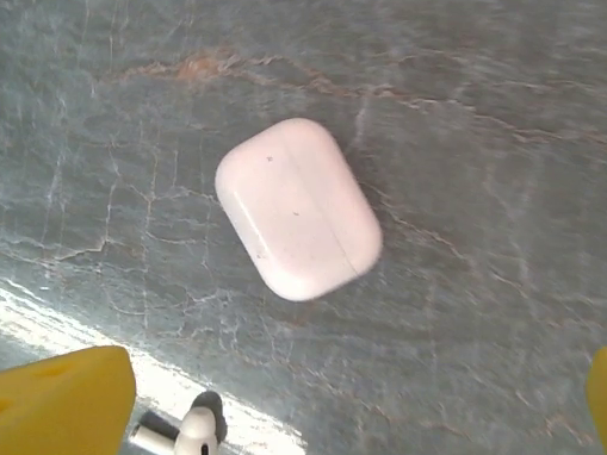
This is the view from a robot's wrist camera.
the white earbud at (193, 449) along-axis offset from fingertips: 4 centimeters
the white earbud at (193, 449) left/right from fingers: Left by 6 centimeters
